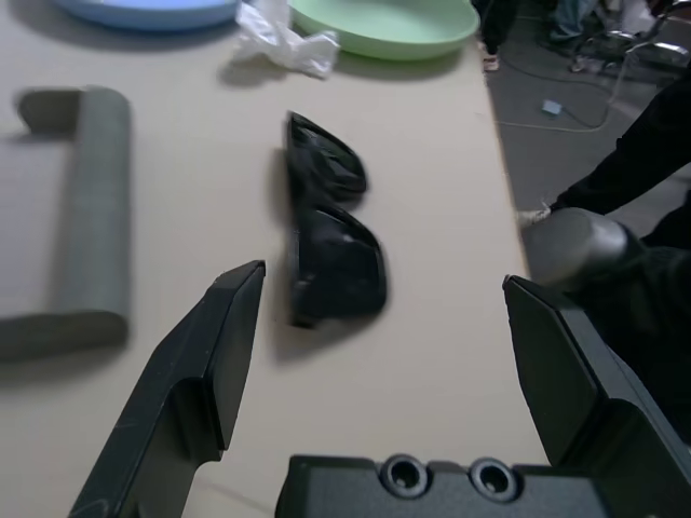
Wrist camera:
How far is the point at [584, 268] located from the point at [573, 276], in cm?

roughly 1.3 cm

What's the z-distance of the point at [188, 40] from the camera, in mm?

It's about 350 mm away.

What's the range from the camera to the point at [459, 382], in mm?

About 196 mm.

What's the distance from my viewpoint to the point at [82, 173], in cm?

Close to 20.3 cm.

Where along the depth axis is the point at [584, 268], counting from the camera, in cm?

43.3 cm from the camera.

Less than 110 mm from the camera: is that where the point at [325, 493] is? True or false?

true

